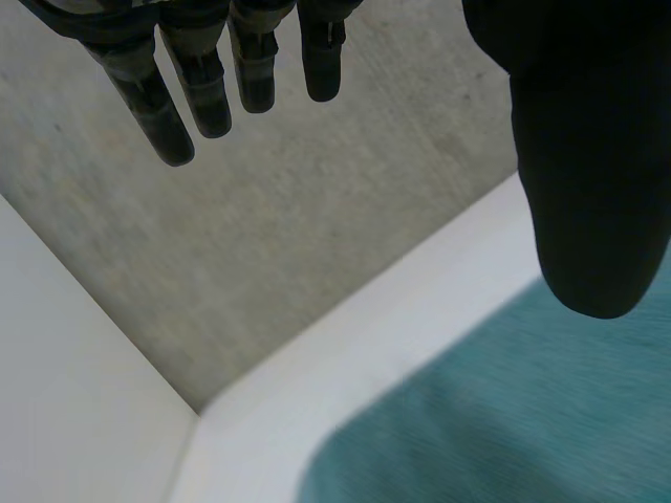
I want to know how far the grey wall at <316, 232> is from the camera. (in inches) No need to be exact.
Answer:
26 inches.
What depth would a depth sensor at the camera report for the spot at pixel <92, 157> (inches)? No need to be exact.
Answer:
24 inches.
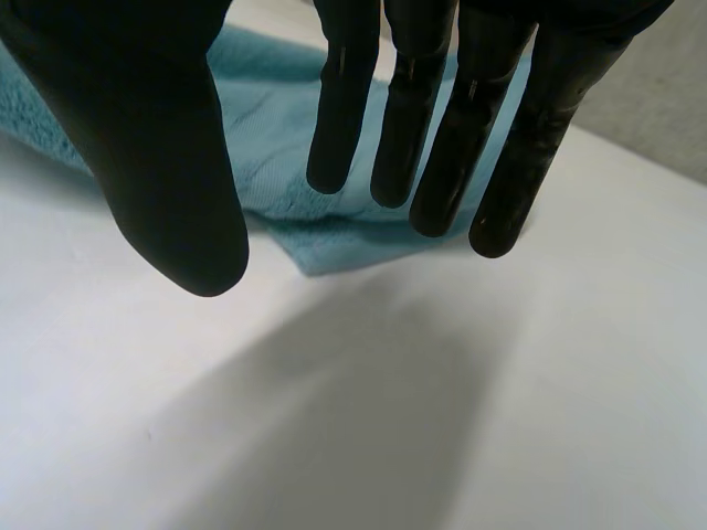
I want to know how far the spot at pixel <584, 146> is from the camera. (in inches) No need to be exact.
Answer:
21 inches.
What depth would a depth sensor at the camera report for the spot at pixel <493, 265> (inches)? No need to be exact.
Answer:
14 inches.
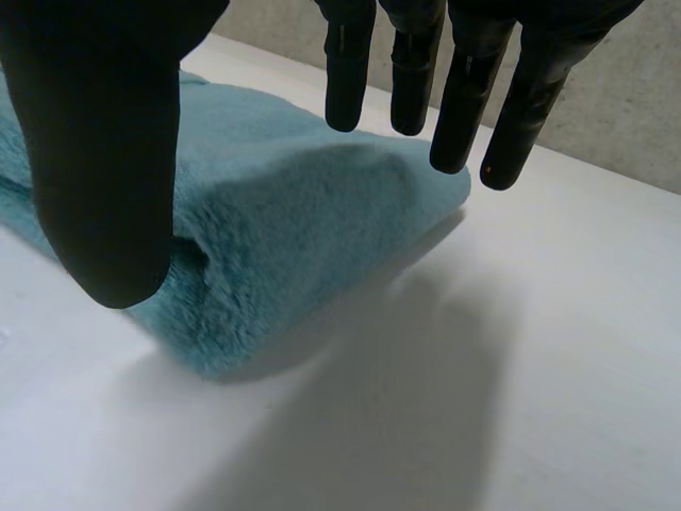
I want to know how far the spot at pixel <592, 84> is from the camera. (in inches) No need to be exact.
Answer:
21 inches.
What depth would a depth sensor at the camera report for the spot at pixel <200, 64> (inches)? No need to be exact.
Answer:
25 inches.
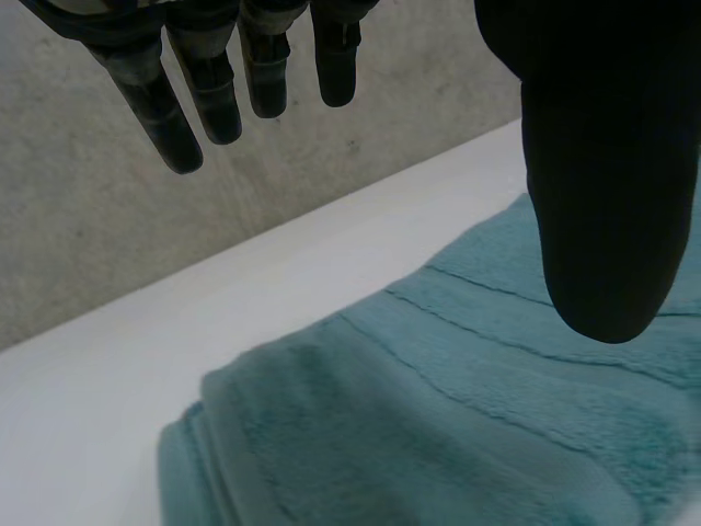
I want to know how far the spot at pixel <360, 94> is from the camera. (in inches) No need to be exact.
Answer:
27 inches.
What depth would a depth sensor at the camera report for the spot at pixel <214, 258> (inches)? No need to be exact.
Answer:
25 inches.
